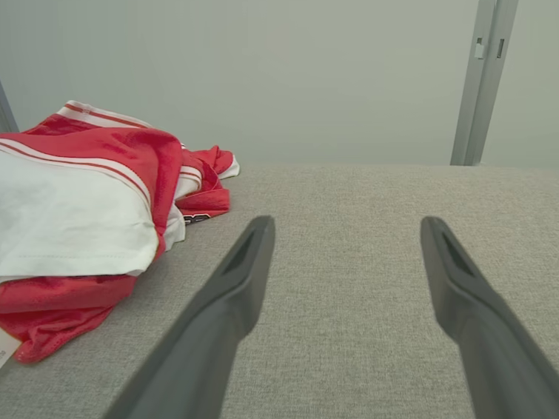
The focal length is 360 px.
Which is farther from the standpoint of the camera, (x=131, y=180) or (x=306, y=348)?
(x=131, y=180)

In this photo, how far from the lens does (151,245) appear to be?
262 mm

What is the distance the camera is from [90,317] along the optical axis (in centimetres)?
25.8

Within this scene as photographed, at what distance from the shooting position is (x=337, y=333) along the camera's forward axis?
0.765 ft

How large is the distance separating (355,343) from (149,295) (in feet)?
0.498

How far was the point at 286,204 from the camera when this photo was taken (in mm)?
374

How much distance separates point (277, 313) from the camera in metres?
0.252

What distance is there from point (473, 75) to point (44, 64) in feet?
2.573

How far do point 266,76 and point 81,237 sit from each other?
516mm

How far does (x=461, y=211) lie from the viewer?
33.6 centimetres

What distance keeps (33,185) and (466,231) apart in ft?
1.095

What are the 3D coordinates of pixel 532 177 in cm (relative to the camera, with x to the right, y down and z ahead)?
(29.7, -3.8, 38.7)

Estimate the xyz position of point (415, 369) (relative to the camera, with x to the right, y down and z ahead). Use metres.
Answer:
(0.080, 0.095, 0.206)

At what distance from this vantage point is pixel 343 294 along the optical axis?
260 millimetres

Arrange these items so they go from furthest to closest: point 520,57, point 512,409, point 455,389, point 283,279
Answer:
1. point 520,57
2. point 283,279
3. point 455,389
4. point 512,409

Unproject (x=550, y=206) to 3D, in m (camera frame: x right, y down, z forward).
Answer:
(0.273, -0.003, 0.329)

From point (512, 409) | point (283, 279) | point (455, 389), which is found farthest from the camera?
point (283, 279)

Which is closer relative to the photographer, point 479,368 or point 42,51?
point 479,368

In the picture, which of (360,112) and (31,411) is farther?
(360,112)

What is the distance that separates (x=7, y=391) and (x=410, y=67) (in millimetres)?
677

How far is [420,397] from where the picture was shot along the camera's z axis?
192 mm

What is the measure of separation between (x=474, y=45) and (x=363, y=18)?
20.4 cm

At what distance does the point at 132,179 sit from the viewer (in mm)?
284
